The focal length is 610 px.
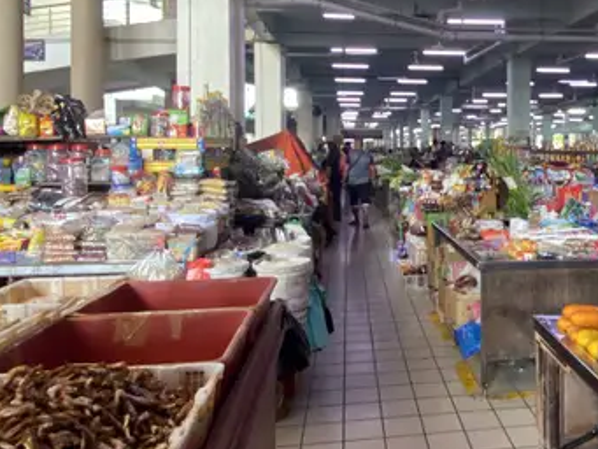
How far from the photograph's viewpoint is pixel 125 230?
4.43m

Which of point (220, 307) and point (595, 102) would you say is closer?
point (220, 307)

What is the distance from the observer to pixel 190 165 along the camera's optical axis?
5263 millimetres

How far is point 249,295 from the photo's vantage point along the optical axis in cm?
317

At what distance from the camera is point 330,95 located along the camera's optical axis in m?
32.7

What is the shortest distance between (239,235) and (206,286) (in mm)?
2290

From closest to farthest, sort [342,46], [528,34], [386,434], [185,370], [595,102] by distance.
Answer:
[185,370], [386,434], [528,34], [342,46], [595,102]

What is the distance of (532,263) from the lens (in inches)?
157

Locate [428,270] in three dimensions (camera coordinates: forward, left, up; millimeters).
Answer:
(7140, -1548, -529)

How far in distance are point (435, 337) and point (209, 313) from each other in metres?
3.40

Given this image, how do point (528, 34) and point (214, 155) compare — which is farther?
point (528, 34)

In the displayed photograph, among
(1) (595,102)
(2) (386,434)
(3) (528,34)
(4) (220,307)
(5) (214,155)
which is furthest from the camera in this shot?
(1) (595,102)

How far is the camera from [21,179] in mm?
5300

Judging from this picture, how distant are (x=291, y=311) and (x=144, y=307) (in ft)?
4.18

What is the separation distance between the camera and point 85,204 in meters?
5.10

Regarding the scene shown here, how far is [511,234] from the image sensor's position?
449cm

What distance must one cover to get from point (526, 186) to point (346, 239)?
648 centimetres

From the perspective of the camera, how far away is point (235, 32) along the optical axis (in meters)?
8.04

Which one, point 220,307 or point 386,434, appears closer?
point 220,307

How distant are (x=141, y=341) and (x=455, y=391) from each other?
2506mm

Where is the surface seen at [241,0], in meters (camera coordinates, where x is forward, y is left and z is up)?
(8.19, 0.71, 2.97)

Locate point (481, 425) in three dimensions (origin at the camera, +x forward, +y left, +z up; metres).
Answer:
(3.84, -1.16, -1.25)

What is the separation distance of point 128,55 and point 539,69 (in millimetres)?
11486
